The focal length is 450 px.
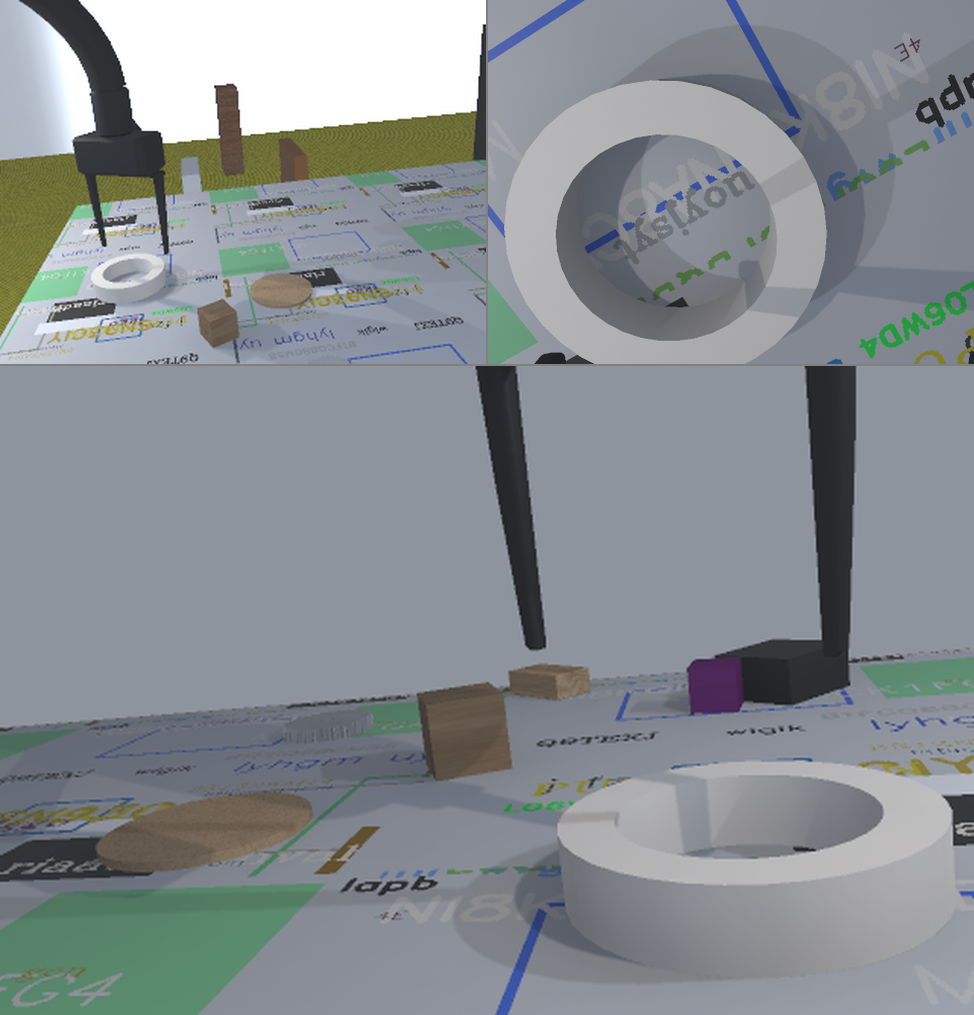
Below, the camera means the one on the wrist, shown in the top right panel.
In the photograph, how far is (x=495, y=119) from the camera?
0.167m

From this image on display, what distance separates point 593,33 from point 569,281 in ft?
0.291

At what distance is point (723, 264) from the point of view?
0.600 feet

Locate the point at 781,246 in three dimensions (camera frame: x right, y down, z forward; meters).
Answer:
(0.017, 0.022, 0.156)

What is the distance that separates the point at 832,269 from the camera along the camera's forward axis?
18.4cm

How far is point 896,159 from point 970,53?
0.151 feet

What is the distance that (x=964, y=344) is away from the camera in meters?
0.194

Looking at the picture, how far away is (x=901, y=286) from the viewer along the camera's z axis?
187mm

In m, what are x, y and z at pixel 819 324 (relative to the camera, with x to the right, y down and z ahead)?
(0.038, 0.060, 0.190)

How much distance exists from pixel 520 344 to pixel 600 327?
5.3 centimetres

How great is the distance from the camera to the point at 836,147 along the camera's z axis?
0.564 ft

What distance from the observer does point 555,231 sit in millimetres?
154

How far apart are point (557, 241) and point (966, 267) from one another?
16.1cm

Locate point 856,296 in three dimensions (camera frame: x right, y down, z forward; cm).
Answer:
(5.3, 4.8, 18.7)

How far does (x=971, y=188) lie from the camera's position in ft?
0.580

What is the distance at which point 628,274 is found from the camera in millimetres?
183

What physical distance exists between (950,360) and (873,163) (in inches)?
3.84

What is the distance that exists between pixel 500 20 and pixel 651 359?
133 millimetres
